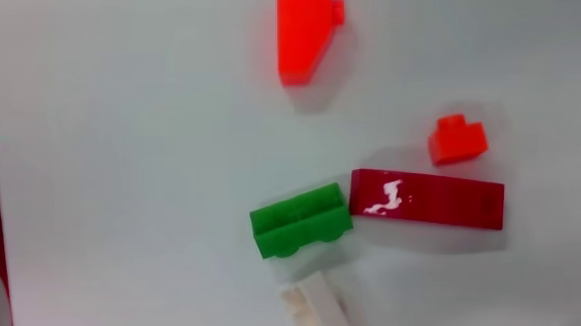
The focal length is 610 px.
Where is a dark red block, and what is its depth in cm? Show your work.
Position in the image: (402, 195)
Opposite edges: (351, 190), (503, 206)
Span in pixels = √((503 − 351)² + (206 − 190)²) = 153 px
Real span ≈ 4.8 cm
Distance = focal length × real span / span in pixels = 610 × 4.8 / 153 = 19.1 cm
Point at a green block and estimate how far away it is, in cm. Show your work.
Position in the image: (314, 216)
Opposite edges: (255, 239), (346, 207)
Span in pixels = √((346 − 255)² + (239 − 207)²) = 96 px
Real span ≈ 3.0 cm
Distance = focal length × real span / span in pixels = 610 × 3.0 / 96 = 19.1 cm
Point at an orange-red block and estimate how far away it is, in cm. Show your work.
Position in the image: (310, 13)
Opposite edges: (277, 34), (331, 33)
Span in pixels = √((331 − 277)² + (34 − 33)²) = 54 px
Real span ≈ 1.8 cm
Distance = focal length × real span / span in pixels = 610 × 1.8 / 54 = 20.3 cm
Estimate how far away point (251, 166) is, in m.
0.209
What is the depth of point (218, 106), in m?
0.214
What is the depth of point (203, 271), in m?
0.203
